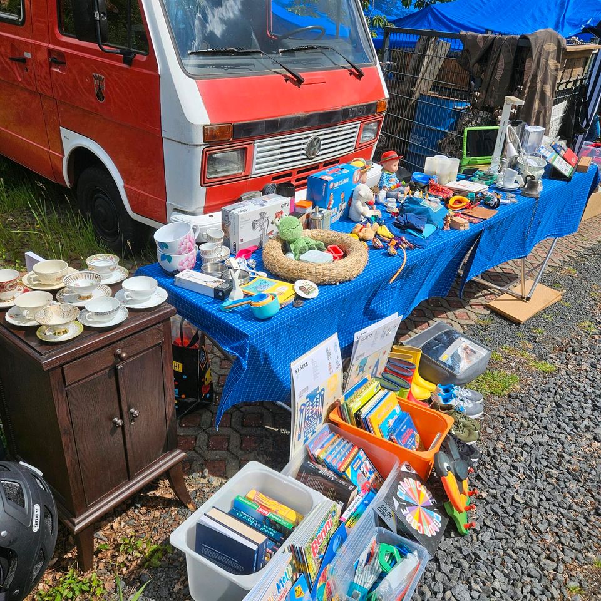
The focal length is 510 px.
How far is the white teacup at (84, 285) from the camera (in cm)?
211.1
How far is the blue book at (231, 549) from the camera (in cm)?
195.5
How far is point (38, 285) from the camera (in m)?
2.105
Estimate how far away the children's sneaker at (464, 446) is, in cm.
292.6
